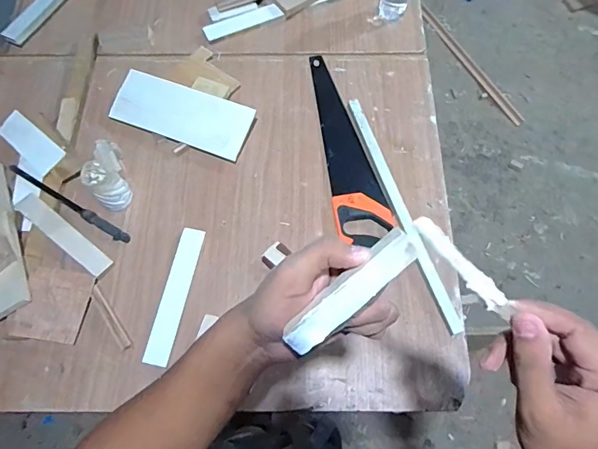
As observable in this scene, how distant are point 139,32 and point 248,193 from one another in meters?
0.531

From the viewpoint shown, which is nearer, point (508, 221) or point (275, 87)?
point (275, 87)

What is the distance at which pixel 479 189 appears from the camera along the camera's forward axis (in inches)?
67.35

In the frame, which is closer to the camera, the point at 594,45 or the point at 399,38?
the point at 399,38

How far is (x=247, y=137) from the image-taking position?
3.084ft

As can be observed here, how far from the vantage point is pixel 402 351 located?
0.772 m

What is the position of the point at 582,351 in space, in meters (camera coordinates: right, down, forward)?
(0.171, 0.076, 0.252)

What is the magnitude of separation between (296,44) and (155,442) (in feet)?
3.134

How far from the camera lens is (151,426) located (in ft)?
1.140

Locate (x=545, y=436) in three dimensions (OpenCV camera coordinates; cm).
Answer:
(15.0, 12.9, 25.6)

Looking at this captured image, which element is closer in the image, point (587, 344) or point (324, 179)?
point (587, 344)

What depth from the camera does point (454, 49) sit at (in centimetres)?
200.2

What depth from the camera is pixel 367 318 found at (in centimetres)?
30.8

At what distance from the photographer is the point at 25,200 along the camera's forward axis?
89.3 cm

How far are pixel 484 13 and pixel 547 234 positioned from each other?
121.2 cm

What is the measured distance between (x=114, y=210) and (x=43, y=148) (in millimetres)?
218

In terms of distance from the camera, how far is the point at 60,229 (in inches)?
34.42

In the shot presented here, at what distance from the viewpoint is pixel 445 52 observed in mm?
2026

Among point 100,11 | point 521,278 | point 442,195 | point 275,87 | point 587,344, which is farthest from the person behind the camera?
point 521,278

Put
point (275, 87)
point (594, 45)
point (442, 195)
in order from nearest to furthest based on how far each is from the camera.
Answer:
point (442, 195) → point (275, 87) → point (594, 45)

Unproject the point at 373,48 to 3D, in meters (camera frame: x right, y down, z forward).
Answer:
(0.185, -0.434, 1.059)

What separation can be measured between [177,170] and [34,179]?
0.303 m

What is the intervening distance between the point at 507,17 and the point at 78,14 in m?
1.973
